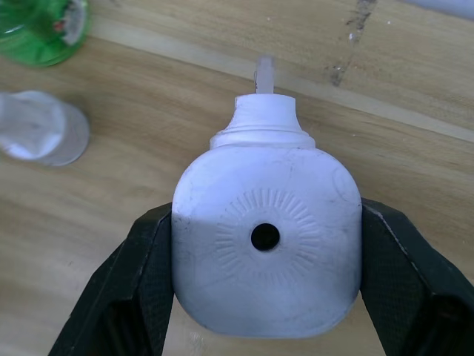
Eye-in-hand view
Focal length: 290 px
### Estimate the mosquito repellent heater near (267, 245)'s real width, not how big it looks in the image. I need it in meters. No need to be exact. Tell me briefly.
Looks like 0.06 metres.

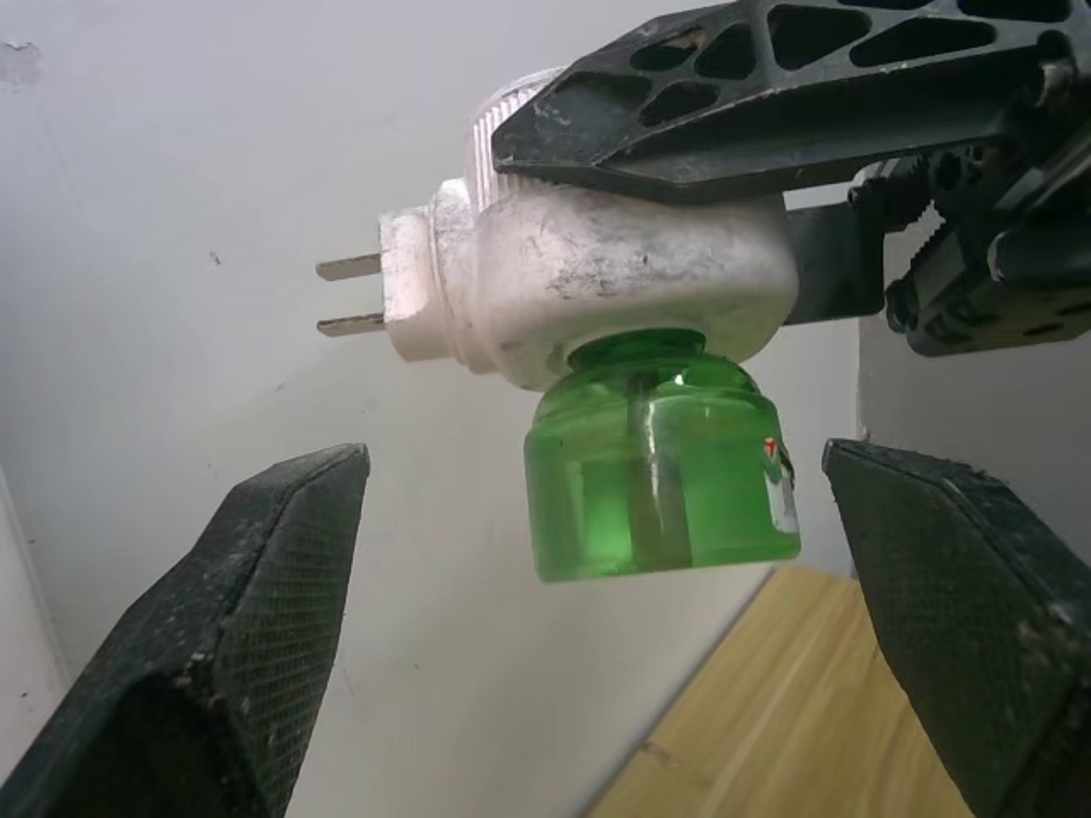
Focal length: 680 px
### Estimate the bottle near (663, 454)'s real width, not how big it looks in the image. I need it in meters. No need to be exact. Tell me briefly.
Looks like 0.04 metres.

